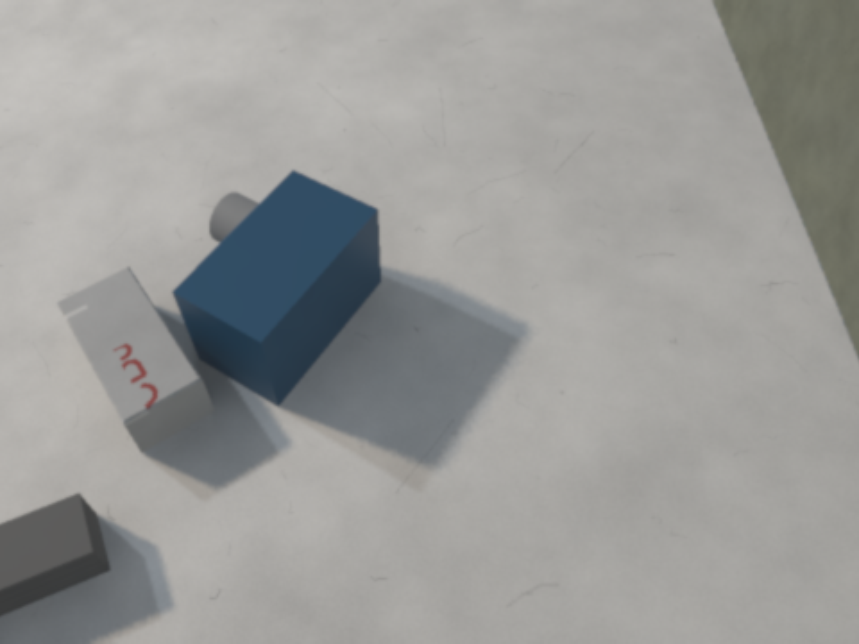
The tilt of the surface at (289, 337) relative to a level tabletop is 90 deg.
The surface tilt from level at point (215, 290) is 0 deg.
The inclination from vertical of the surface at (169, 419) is 0 deg.
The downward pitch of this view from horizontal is 55 deg.
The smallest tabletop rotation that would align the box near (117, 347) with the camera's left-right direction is 53 deg.
